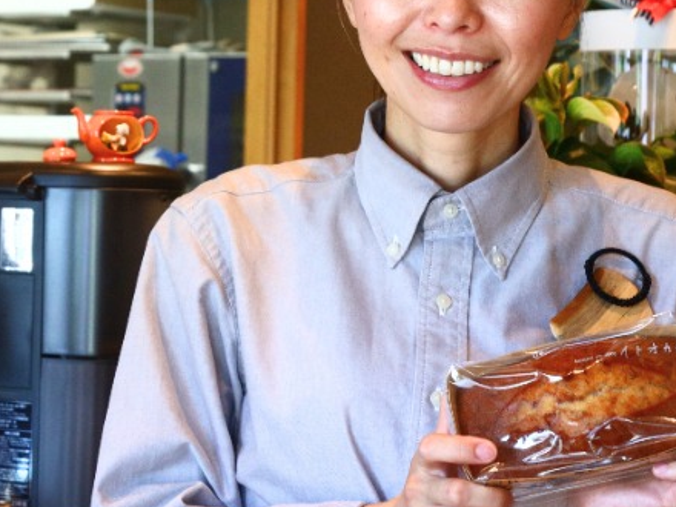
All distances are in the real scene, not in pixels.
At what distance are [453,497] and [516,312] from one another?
23 centimetres

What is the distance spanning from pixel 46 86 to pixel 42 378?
450 cm

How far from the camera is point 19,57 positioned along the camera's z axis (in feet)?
19.9

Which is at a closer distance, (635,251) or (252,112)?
(635,251)

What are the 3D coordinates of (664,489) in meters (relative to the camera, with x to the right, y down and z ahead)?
(0.21, 0.15, 1.27)

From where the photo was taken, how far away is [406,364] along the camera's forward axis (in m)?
1.35

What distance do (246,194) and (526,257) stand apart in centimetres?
21

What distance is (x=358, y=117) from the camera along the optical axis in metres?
4.72

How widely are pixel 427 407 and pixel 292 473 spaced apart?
4.1 inches

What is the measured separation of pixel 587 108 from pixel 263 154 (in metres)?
2.47

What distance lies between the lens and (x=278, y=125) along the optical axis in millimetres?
4584

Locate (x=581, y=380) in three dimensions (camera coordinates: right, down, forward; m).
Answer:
(0.15, 0.08, 1.24)

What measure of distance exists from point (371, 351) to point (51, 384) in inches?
19.9

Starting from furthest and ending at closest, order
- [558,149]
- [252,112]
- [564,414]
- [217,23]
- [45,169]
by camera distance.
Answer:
[217,23] > [252,112] > [558,149] > [45,169] > [564,414]

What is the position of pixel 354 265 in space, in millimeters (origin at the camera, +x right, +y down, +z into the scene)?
(11, 8, 1377)

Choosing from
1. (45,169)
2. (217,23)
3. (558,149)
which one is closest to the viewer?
(45,169)

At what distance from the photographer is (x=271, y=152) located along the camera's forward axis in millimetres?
4587

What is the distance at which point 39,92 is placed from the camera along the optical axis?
6014 millimetres

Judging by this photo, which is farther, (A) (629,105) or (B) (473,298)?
(A) (629,105)

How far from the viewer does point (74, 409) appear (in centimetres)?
177

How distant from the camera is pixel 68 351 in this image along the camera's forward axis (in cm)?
176

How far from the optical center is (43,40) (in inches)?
234

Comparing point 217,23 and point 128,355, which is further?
point 217,23
